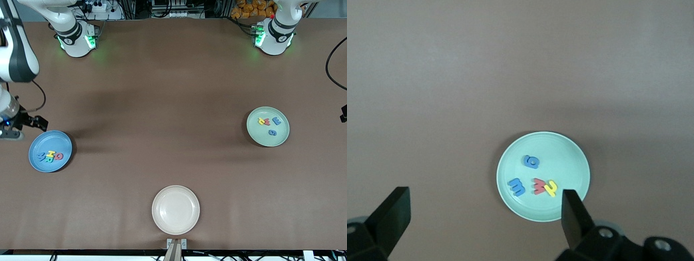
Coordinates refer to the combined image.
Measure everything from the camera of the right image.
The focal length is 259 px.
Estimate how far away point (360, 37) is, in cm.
55.5
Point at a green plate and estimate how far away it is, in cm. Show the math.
Position in the image: (558, 152)
Endpoints: (507, 205), (578, 145)
Size in pixels = sqrt((578 - 507)^2 + (205 - 145)^2) = 93 px
True size: about 20.0 cm
Distance = focal length * true size / size in pixels = 259 * 20.0 / 93 = 55.7 cm
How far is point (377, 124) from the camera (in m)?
0.570
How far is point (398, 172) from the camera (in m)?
0.579
